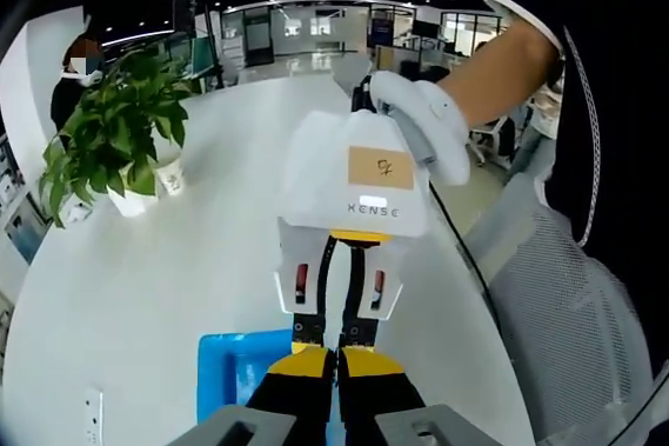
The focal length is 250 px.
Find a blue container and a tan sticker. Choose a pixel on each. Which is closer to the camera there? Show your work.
Blue container: pixel (233, 359), depth ≈ 25.0 cm
Tan sticker: pixel (374, 167), depth ≈ 8.7 cm
Comparison: 8.7 < 25.0
Closer: tan sticker
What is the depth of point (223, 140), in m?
0.658
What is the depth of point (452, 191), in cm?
166.9
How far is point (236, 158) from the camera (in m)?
0.573
